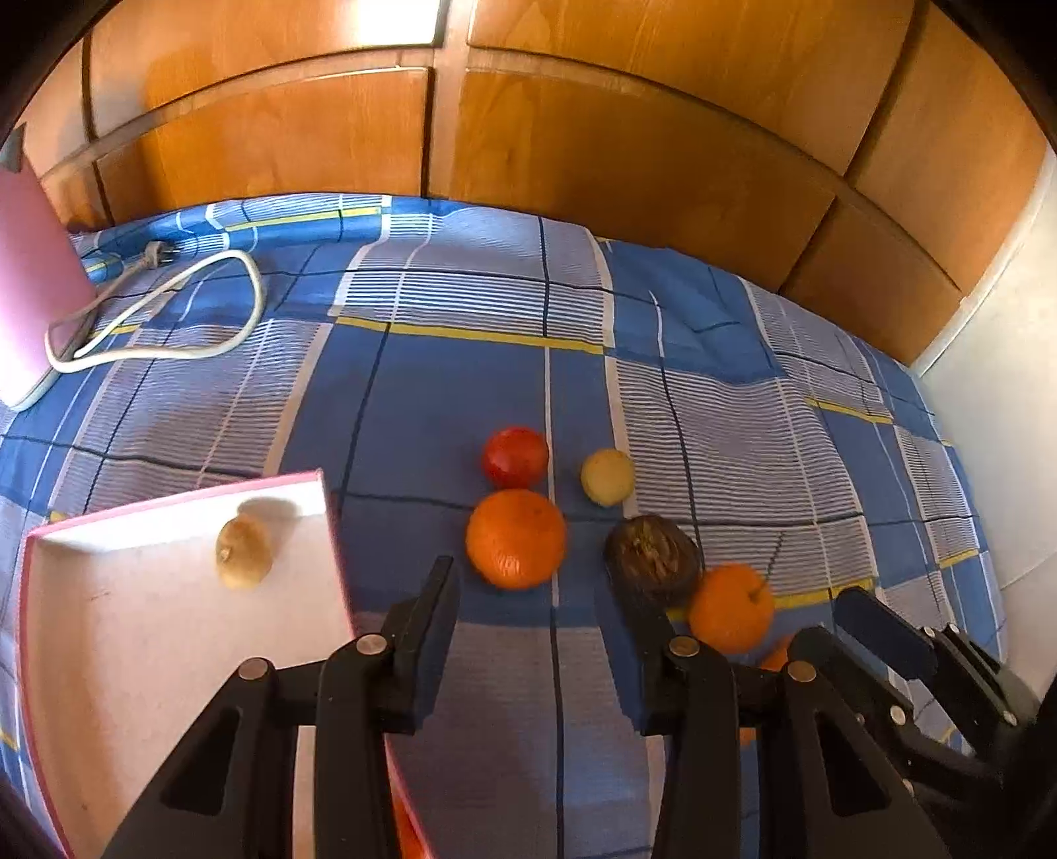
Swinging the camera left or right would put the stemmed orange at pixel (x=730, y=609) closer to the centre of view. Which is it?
Right
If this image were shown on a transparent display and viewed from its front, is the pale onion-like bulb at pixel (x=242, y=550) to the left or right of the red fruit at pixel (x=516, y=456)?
Left
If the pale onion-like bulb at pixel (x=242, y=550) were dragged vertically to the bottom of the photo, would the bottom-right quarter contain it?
No
